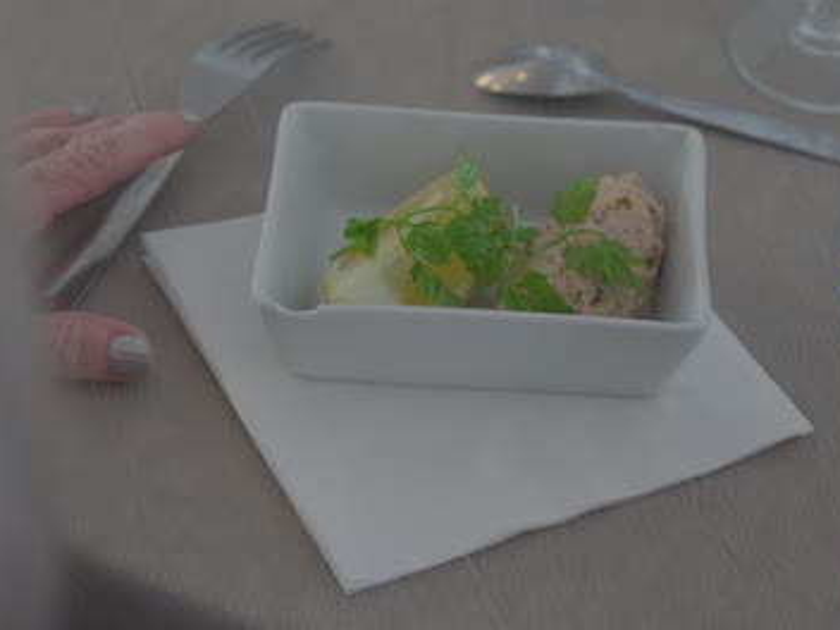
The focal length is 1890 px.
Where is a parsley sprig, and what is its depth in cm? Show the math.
Position in the image: (499, 244)
Edge pixels: (344, 232), (640, 258)
Span in pixels = √((640 − 344)² + (258 − 232)²) = 297 px
Real span ≈ 9.3 cm
Distance = focal length × real span / span in pixels = 1890 × 9.3 / 297 = 59.2 cm
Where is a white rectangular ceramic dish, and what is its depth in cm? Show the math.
Position in the image: (473, 337)
Edge pixels: (263, 232), (707, 270)
Span in pixels = √((707 − 263)² + (270 − 232)²) = 446 px
Real span ≈ 14.4 cm
Distance = focal length × real span / span in pixels = 1890 × 14.4 / 446 = 61.0 cm
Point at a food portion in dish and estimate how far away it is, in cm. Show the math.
Position in the image: (507, 249)
Edge pixels: (332, 256), (662, 244)
Span in pixels = √((662 − 332)² + (256 − 244)²) = 330 px
Real span ≈ 10.4 cm
Distance = focal length × real span / span in pixels = 1890 × 10.4 / 330 = 59.6 cm
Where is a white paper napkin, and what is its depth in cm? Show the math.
Position in the image: (449, 440)
Edge pixels: (225, 392), (807, 430)
Span in pixels = √((807 − 225)² + (430 − 392)²) = 583 px
Real span ≈ 18.1 cm
Distance = focal length × real span / span in pixels = 1890 × 18.1 / 583 = 58.7 cm
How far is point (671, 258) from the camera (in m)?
0.61
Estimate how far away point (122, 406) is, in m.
0.60
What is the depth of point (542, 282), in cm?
58.3
